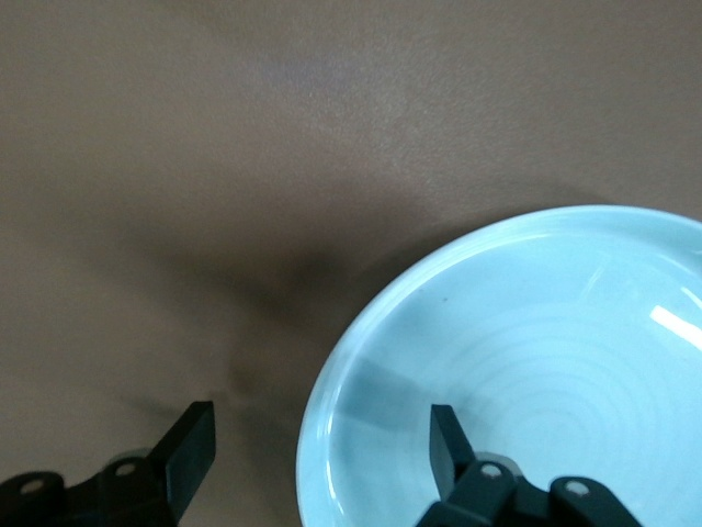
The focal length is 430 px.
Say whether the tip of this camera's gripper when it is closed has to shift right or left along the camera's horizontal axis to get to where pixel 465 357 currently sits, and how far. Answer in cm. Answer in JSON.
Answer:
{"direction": "right", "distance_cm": 5.1}

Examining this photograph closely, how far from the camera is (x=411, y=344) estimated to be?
150 millimetres

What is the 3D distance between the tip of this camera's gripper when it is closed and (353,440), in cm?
1.4

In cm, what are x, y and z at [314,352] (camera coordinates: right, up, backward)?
(-1.4, -3.2, -15.5)

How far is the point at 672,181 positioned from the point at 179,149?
167 millimetres

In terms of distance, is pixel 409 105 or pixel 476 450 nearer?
pixel 409 105

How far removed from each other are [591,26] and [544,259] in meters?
0.075

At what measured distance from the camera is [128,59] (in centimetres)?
13.5

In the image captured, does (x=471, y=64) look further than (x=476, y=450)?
No

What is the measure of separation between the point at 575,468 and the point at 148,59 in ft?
0.687

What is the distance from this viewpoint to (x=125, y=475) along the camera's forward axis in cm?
10.6

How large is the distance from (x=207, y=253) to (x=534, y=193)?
11.4cm

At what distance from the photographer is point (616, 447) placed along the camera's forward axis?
15.9 centimetres

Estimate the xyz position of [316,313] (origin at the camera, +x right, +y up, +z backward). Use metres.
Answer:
(-0.013, -0.017, -0.152)

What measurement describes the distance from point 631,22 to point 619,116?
28mm

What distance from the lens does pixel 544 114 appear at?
0.138 m

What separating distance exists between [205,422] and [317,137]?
0.103m

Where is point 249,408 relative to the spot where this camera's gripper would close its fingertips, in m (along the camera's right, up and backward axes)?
(-0.028, 0.006, 0.005)

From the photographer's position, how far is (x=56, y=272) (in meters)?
0.149

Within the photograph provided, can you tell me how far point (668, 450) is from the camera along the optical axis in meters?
0.159

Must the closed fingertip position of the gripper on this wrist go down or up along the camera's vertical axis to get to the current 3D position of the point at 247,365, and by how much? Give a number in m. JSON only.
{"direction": "up", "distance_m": 0.023}

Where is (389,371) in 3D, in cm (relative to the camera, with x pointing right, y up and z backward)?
(1.3, -3.8, -15.2)

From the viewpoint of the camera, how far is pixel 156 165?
0.142 m

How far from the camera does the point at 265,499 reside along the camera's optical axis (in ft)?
0.547
